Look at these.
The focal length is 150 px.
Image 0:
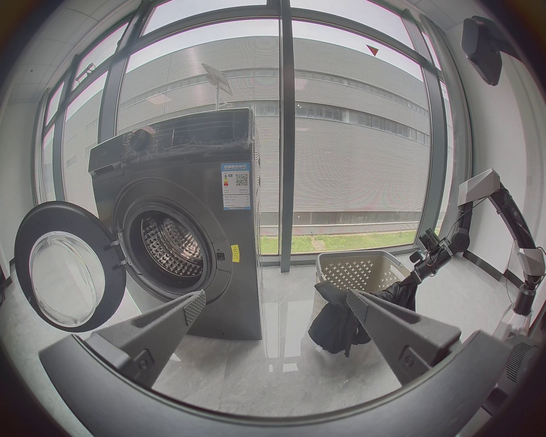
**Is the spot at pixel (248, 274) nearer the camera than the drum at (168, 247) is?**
yes

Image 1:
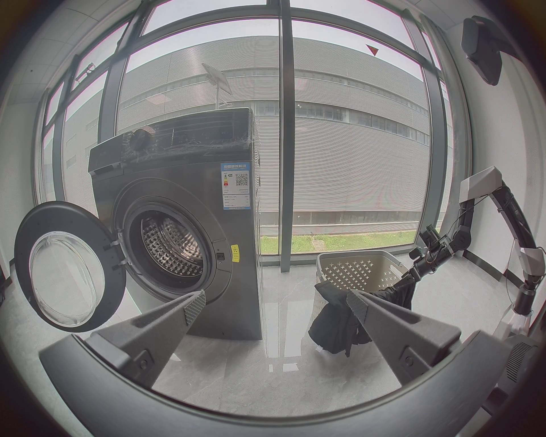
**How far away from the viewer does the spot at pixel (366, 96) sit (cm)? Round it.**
It's about 72 cm away.

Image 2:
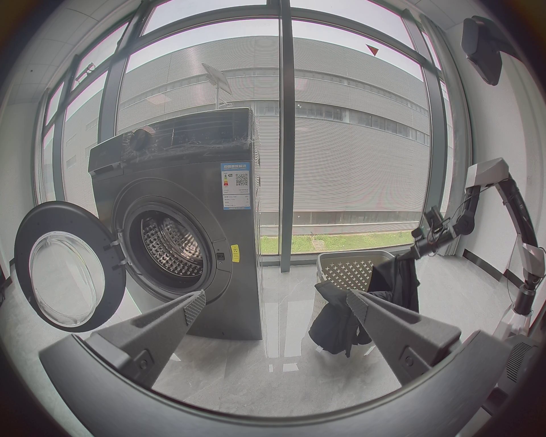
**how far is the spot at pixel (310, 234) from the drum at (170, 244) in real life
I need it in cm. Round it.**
~92 cm

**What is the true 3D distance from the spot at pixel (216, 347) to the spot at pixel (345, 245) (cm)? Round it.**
That's roughly 114 cm.

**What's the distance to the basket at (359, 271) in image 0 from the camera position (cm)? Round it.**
Around 64 cm.

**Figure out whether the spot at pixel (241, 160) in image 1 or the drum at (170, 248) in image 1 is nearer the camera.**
The spot at pixel (241, 160) in image 1, it seems.

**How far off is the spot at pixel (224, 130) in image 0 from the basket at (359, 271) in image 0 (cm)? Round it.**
~79 cm

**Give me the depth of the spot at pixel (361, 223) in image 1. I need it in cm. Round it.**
Close to 110 cm.

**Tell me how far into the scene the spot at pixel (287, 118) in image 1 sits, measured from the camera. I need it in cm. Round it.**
73 cm, roughly.

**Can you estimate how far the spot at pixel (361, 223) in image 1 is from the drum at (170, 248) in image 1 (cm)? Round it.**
That's roughly 130 cm.

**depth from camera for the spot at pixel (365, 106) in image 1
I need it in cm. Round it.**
Depth: 75 cm.

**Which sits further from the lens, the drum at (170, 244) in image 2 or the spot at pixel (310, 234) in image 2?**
That would be the spot at pixel (310, 234) in image 2.

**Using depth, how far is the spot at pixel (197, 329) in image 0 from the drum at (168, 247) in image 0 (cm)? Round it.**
Looks like 38 cm.

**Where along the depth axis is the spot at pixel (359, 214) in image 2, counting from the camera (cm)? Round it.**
Roughly 107 cm.

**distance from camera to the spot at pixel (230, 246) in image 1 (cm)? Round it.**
I'd estimate 38 cm.

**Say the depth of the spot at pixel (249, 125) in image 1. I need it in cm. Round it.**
It's roughly 29 cm from the lens.

